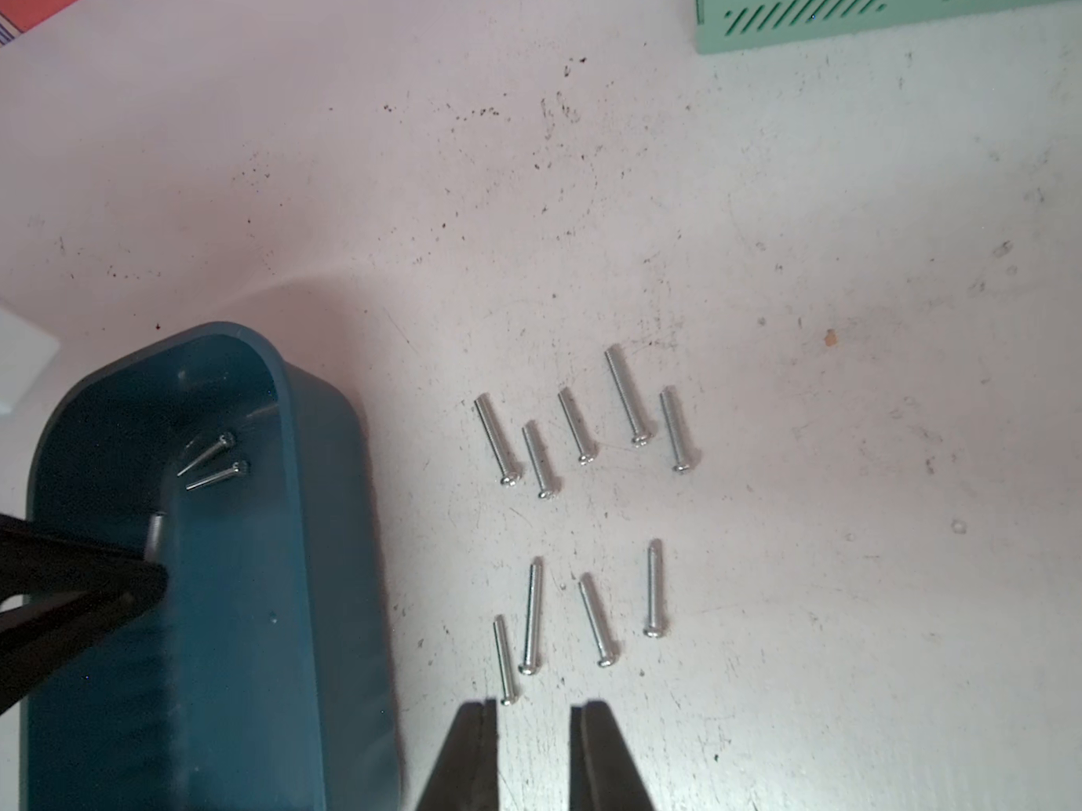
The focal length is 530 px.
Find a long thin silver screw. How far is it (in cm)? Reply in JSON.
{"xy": [482, 402], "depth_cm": 25.4}
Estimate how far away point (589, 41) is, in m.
0.272
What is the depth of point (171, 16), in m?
0.398
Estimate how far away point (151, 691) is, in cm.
28.3
